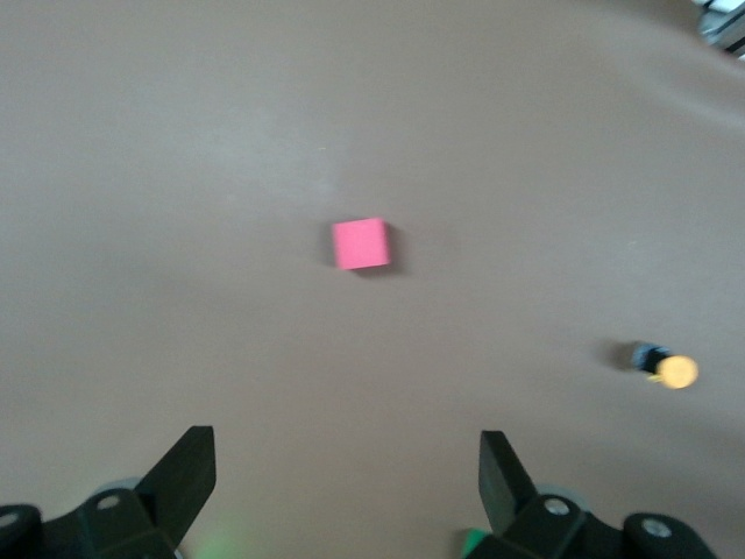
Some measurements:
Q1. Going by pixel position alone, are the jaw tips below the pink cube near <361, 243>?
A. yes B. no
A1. A.

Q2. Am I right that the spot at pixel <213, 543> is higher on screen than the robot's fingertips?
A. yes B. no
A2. B.

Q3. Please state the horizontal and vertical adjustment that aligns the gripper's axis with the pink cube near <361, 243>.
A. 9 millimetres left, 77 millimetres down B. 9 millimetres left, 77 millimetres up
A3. B.

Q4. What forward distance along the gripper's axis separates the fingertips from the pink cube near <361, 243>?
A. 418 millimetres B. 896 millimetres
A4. A.

